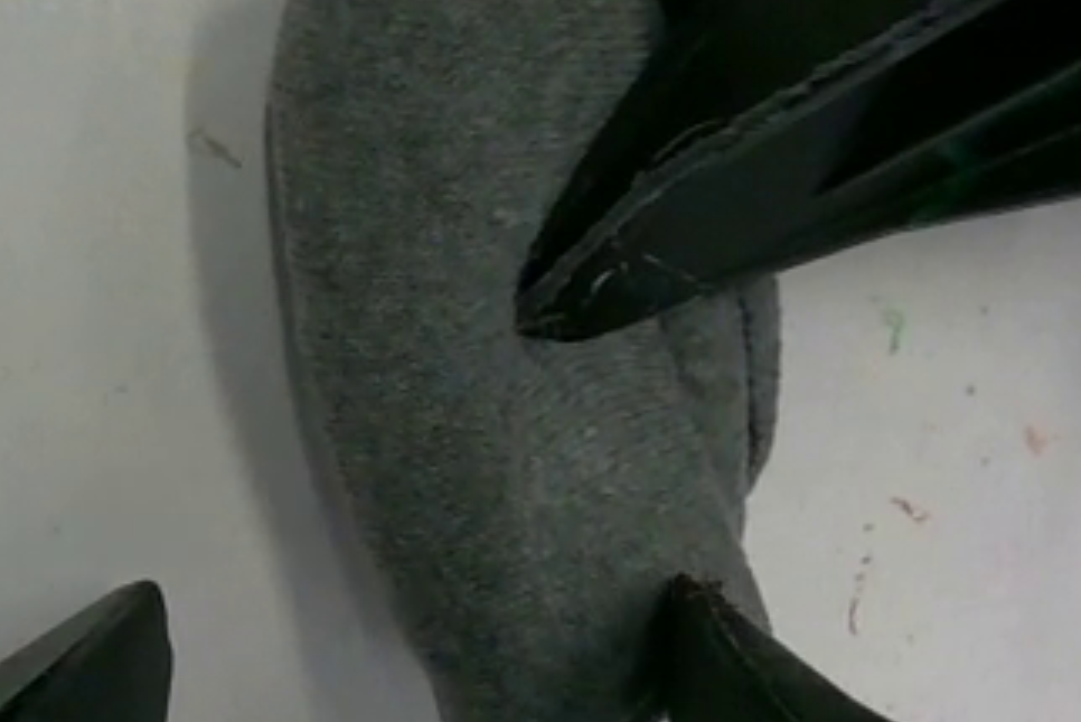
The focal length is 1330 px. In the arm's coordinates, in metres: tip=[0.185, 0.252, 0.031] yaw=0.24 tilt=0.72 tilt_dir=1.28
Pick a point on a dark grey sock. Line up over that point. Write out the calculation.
Dark grey sock: at (532, 485)
Where the gripper would land: (385, 593)
Offset right in the picture ≈ 0.015 m
Offset up in the picture ≈ 0.014 m
Picture right, in the arm's axes = (cos(yaw), sin(yaw)) = (cos(0.24), sin(0.24)) = (0.971, 0.238)
Picture up, in the arm's axes = (-sin(yaw), cos(yaw)) = (-0.238, 0.971)
Move = offset right × picture right + offset up × picture up = 0.015 × (0.971, 0.238) + 0.014 × (-0.238, 0.971) = (0.011, 0.017) m
Target = tip + move = (0.185, 0.252) + (0.011, 0.017) = (0.196, 0.269) m
Distance to move = √(0.011² + 0.017²) = 0.02025 m
Lined up already (within 0.02 m)? 0.02025 ≥ 0.02, so no
